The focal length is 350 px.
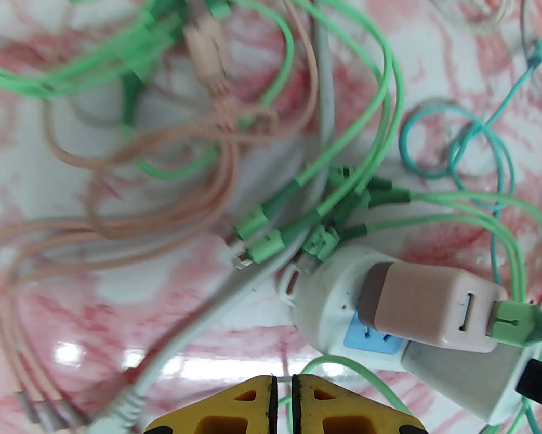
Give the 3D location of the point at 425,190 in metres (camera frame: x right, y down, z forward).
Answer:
(0.084, -0.014, 0.178)

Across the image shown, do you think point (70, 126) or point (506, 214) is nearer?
point (70, 126)

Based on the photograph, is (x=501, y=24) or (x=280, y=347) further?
(x=501, y=24)

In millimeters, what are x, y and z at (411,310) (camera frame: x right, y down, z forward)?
(46, 31, 107)

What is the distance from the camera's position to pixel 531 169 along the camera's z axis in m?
0.22

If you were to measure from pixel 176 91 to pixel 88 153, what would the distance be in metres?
0.04

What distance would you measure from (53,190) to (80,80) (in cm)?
4.5

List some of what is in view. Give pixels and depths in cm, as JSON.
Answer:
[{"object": "white adapter", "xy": [459, 378], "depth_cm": 11.5}, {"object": "white power strip", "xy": [324, 294], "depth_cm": 12.9}, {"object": "pink adapter plug", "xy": [428, 313], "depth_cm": 10.1}]

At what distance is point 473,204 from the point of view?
19.3 cm

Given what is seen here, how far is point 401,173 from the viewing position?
17.2 centimetres

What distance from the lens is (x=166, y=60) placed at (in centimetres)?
13.0

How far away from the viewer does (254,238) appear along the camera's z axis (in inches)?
5.67

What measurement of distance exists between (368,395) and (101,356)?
0.484ft

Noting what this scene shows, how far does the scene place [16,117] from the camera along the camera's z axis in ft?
0.36

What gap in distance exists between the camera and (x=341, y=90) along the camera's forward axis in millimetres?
157

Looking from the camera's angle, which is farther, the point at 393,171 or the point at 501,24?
the point at 501,24

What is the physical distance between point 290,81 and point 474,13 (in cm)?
16.6

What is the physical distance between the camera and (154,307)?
0.14 metres
